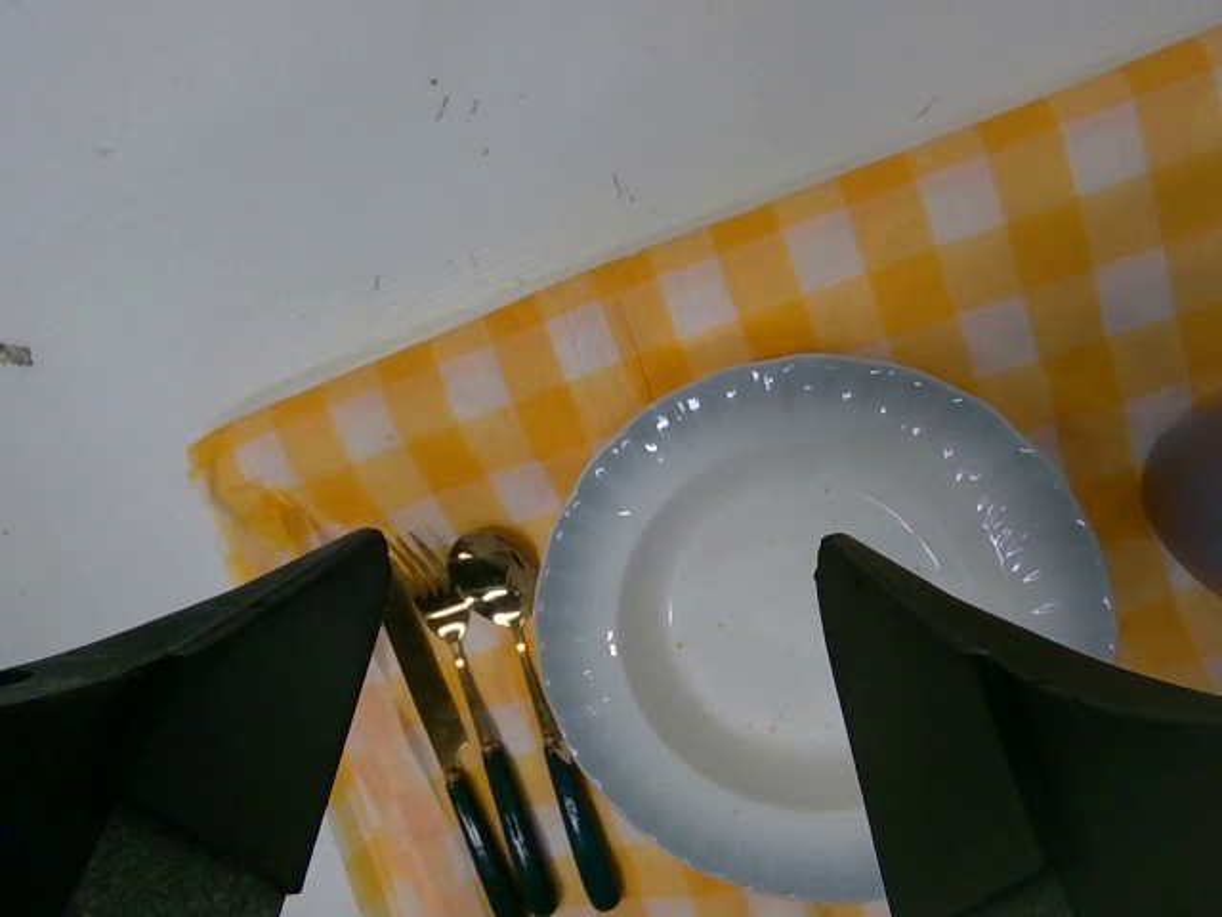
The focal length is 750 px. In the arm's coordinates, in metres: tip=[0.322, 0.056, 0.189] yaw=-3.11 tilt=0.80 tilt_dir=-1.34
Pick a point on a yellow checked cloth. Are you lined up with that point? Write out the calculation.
Yellow checked cloth: at (917, 251)
Where the gripper would land if lowered straight down: (691, 470)
Gap right in the picture ≈ 0.082 m
Gap up in the picture ≈ 0.081 m
Picture right, in the arm's axes = (cos(yaw), sin(yaw)) = (cos(-3.11), sin(-3.11)) = (-1.000, -0.032)
Picture up, in the arm's axes = (-sin(yaw), cos(yaw)) = (0.032, -1.000)
Move = gap right * picture right + gap up * picture up = 0.082 * (-1.000, -0.032) + 0.081 * (0.032, -1.000) = (-0.079, -0.084) m
Goal = tip + move = (0.322, 0.056) + (-0.079, -0.084) = (0.243, -0.028) m
Distance to move = sqrt((-0.079)^2 + (-0.084)^2) = 0.115 m
Lined up (within 0.02 m)? 0.115 >= 0.02, so no
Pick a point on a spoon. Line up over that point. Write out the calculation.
Spoon: at (487, 575)
Where the gripper would land if lowered straight down: (691, 470)
Gap right in the picture ≈ -0.085 m
Gap up in the picture ≈ -0.046 m
Picture right, in the arm's axes = (cos(yaw), sin(yaw)) = (cos(-3.11), sin(-3.11)) = (-1.000, -0.032)
Picture up, in the arm's axes = (-sin(yaw), cos(yaw)) = (0.032, -1.000)
Move = gap right * picture right + gap up * picture up = -0.085 * (-1.000, -0.032) + (-0.046) * (0.032, -1.000) = (0.084, 0.049) m
Goal = tip + move = (0.322, 0.056) + (0.084, 0.049) = (0.406, 0.105) m
Distance to move = sqrt(0.084^2 + 0.049^2) = 0.097 m
Already lined up (within 0.02 m)? 0.097 >= 0.02, so no
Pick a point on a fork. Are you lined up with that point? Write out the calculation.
Fork: at (415, 558)
Where the gripper would land if lowered straight down: (691, 470)
Gap right in the picture ≈ -0.123 m
Gap up in the picture ≈ -0.043 m
Picture right, in the arm's axes = (cos(yaw), sin(yaw)) = (cos(-3.11), sin(-3.11)) = (-1.000, -0.032)
Picture up, in the arm's axes = (-sin(yaw), cos(yaw)) = (0.032, -1.000)
Move = gap right * picture right + gap up * picture up = -0.123 * (-1.000, -0.032) + (-0.043) * (0.032, -1.000) = (0.122, 0.047) m
Goal = tip + move = (0.322, 0.056) + (0.122, 0.047) = (0.444, 0.103) m
Distance to move = sqrt(0.122^2 + 0.047^2) = 0.131 m
Lined up (within 0.02 m)? 0.131 >= 0.02, so no
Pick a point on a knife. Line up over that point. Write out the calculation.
Knife: at (434, 698)
Where the gripper would land if lowered straight down: (691, 470)
Gap right in the picture ≈ -0.121 m
Gap up in the picture ≈ -0.111 m
Picture right, in the arm's axes = (cos(yaw), sin(yaw)) = (cos(-3.11), sin(-3.11)) = (-1.000, -0.032)
Picture up, in the arm's axes = (-sin(yaw), cos(yaw)) = (0.032, -1.000)
Move = gap right * picture right + gap up * picture up = -0.121 * (-1.000, -0.032) + (-0.111) * (0.032, -1.000) = (0.117, 0.115) m
Goal = tip + move = (0.322, 0.056) + (0.117, 0.115) = (0.439, 0.171) m
Distance to move = sqrt(0.117^2 + 0.115^2) = 0.164 m
Already lined up (within 0.02 m)? 0.164 >= 0.02, so no
